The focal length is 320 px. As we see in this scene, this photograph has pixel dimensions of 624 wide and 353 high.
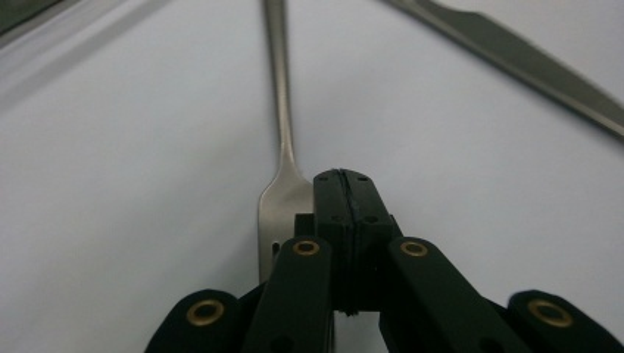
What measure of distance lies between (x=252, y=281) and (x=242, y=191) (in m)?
0.038

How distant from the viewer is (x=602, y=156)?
0.412 ft

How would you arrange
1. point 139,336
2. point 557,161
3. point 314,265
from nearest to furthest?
point 314,265
point 139,336
point 557,161

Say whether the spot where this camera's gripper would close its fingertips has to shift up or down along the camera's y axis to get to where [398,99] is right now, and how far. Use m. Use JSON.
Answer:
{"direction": "up", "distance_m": 0.040}

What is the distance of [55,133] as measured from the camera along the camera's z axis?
13.0 cm

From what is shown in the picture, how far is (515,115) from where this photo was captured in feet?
0.432

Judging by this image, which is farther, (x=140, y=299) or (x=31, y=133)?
(x=31, y=133)

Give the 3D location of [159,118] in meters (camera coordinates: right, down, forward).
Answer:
(-0.063, -0.024, 0.132)

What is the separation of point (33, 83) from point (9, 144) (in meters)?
0.030

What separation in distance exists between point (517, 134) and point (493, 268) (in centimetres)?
5.6

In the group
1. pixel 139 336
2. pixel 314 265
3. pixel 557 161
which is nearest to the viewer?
pixel 314 265

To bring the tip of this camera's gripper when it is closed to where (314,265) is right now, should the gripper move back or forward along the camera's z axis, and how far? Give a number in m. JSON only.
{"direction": "back", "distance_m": 0.047}

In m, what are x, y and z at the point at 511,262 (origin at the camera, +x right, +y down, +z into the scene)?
(0.070, 0.030, 0.112)

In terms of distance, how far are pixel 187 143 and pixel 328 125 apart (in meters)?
0.057

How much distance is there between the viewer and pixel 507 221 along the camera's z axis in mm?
117

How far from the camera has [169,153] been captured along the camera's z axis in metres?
0.127

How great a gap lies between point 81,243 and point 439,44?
16.6cm

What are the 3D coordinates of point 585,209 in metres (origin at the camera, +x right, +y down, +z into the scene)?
(0.102, 0.012, 0.119)

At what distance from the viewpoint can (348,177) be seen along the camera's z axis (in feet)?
0.319

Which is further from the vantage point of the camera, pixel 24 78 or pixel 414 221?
pixel 24 78

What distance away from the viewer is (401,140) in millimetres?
128

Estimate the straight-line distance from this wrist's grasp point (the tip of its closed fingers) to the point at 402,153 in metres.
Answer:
0.034

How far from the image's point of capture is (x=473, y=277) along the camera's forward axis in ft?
0.363

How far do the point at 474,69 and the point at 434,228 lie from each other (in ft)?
0.244

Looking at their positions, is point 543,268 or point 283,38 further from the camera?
point 283,38

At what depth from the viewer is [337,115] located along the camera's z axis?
132 mm

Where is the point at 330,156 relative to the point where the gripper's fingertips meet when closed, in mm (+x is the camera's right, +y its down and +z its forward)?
(-2, -15, 13)
